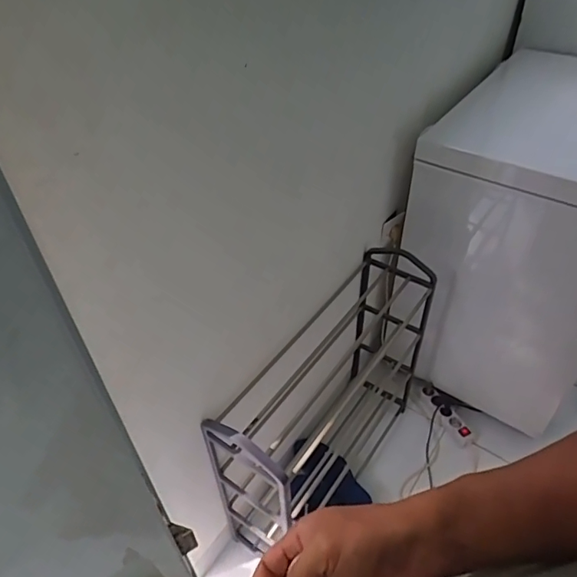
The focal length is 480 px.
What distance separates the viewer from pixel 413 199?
117.7 centimetres

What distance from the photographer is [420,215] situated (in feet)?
3.944

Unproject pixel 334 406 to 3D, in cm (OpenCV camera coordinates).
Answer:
(14.5, 36.8, 149.6)

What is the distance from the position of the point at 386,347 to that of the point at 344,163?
531 millimetres

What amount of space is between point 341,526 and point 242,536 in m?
1.051

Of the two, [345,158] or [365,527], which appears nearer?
[365,527]

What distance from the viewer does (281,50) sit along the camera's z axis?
2.852 feet

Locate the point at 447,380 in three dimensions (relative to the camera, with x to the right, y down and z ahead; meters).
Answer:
(0.499, 0.290, 1.502)

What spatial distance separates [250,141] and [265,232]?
1.177 feet

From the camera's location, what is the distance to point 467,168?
3.308 ft

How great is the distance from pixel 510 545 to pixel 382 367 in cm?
118.7

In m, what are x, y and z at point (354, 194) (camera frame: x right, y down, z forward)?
(0.168, -0.238, 1.214)

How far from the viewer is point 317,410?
1.505m

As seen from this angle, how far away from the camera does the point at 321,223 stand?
4.485 feet

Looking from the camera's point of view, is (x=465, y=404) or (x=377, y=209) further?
(x=465, y=404)

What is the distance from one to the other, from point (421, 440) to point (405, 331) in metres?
0.408

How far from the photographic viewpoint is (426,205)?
45.95 inches

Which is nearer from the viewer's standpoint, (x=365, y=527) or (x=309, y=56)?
(x=365, y=527)

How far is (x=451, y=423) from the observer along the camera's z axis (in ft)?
4.855

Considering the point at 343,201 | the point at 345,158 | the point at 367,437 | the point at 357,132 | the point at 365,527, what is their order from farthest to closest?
the point at 367,437 > the point at 343,201 > the point at 345,158 > the point at 357,132 > the point at 365,527

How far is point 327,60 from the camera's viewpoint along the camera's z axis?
2.675 feet

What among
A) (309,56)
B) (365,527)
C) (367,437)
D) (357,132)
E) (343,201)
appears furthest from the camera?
(367,437)

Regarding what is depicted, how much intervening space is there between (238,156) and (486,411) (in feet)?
3.552
